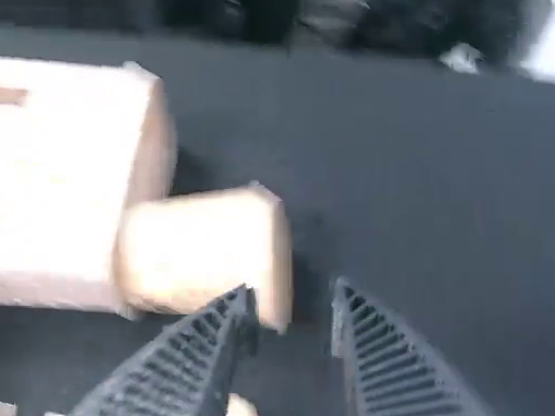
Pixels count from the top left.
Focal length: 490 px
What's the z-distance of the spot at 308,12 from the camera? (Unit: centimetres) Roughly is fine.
111 cm
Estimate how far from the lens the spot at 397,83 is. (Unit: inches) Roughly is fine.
14 in
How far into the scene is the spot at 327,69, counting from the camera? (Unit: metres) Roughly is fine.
0.37 m
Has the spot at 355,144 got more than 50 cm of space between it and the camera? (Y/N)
N
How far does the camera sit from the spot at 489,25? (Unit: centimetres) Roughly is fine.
91 cm
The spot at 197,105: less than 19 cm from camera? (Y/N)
N
